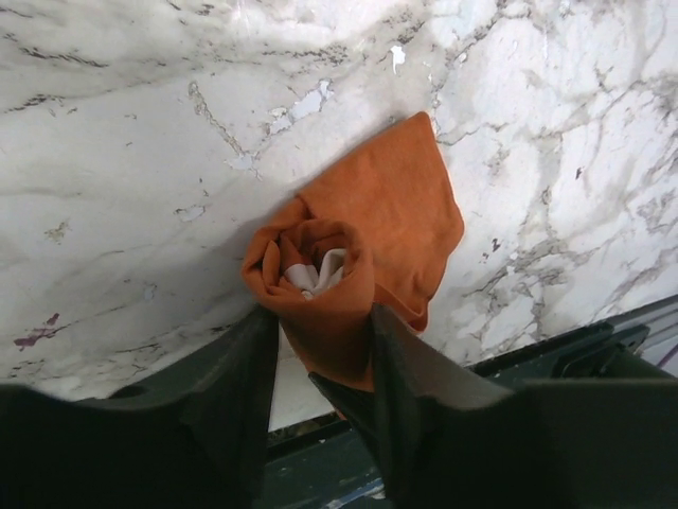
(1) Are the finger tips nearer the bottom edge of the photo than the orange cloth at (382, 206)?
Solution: yes
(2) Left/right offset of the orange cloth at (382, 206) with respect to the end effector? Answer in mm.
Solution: 24 mm to the right
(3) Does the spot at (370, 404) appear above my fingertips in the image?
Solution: no
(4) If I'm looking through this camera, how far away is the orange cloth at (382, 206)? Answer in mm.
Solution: 174 mm
